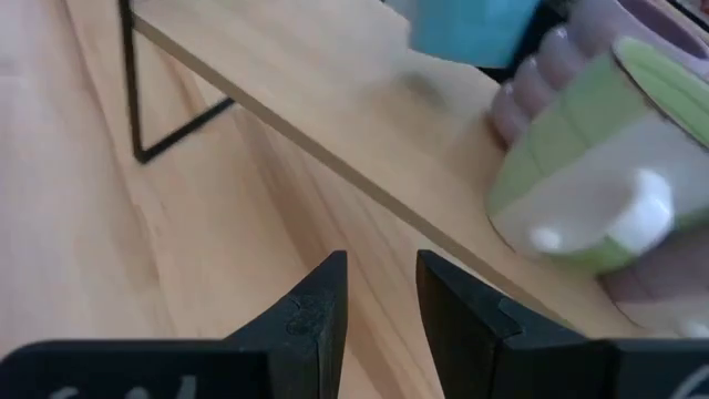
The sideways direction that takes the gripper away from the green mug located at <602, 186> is left.
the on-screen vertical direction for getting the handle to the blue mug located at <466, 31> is up
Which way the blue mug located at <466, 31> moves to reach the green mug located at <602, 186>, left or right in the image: right.
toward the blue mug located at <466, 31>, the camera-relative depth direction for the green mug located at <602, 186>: farther
